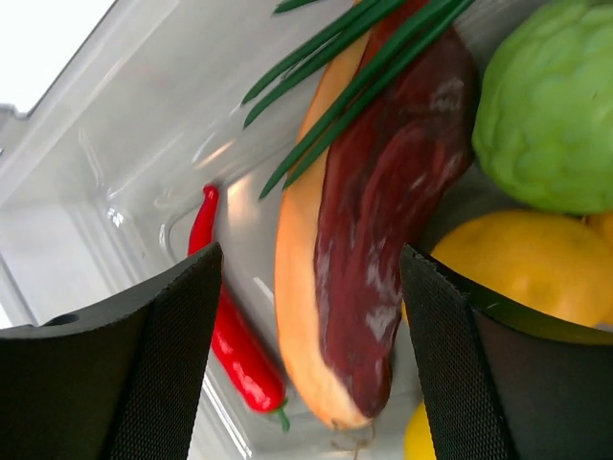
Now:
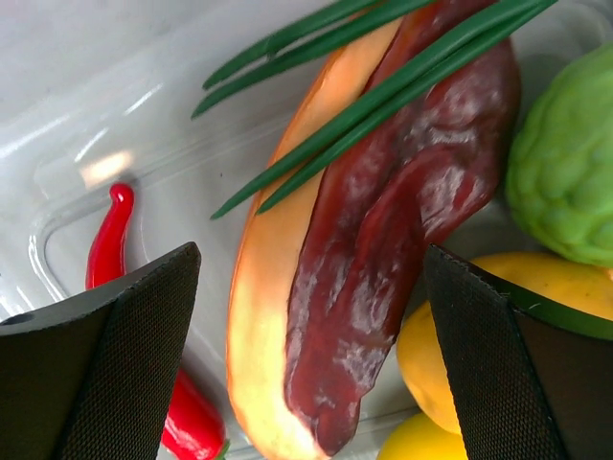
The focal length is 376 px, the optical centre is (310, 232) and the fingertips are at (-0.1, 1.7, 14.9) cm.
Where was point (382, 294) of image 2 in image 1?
[387, 256]
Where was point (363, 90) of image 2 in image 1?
[344, 90]
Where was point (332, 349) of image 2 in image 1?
[354, 307]
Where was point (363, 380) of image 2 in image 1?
[382, 338]
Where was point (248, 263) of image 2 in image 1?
[283, 231]
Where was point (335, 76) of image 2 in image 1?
[326, 84]
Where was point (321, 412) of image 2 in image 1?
[353, 369]
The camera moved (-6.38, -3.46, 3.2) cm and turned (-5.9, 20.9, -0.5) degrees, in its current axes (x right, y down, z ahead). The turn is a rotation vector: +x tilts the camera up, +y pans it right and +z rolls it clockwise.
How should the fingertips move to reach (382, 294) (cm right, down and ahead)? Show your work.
In image 1: (387, 256)
Lens distortion: small
With the camera's turn undone = (387, 256) rotated by (5.9, -20.9, 0.5) degrees = (248, 217)
Parallax in x = 248 - 382 = -134 px
Pixels from centre = 248 - 310 = -62 px
Depth = (focal length × move right - pixels from centre × move ahead) / parallax = (376 × (-6.38) - (-62) × 3.2) / (-134) = (-2398.88 - (-198.4)) / (-134) = -2200.48 / (-134) = 16.4 cm
Right of the camera = (x - centre x) × depth / focal length = (382 - 310) × 16.4 / 376 = 3.1 cm
Down from the camera = (y - centre y) × depth / focal length = (294 - 232) × 16.4 / 376 = 2.7 cm
From the fingertips = (right, down, depth) - fingertips = (3.1, 2.7, 16.4) - (-0.1, 1.7, 14.9) = (3.2, 1.0, 1.5) cm
Between the fingers? no
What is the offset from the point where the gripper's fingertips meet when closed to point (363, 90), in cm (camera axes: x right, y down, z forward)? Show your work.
In image 1: (344, 90)
Lens distortion: small
With the camera's turn undone = (344, 90) rotated by (5.9, -20.9, 0.5) degrees = (204, 37)
Parallax in x = 204 - 363 = -159 px
Pixels from centre = 204 - 310 = -106 px
Depth = (focal length × move right - pixels from centre × move ahead) / parallax = (376 × (-6.38) - (-106) × 3.2) / (-159) = (-2398.88 - (-339.2)) / (-159) = -2059.68 / (-159) = 13.0 cm
Right of the camera = (x - centre x) × depth / focal length = (363 - 310) × 13.0 / 376 = 1.8 cm
Down from the camera = (y - centre y) × depth / focal length = (90 - 232) × 13.0 / 376 = -4.9 cm
From the fingertips = (right, down, depth) - fingertips = (1.8, -4.9, 13.0) - (-0.1, 1.7, 14.9) = (1.9, -6.6, -1.9) cm
Between the fingers? no
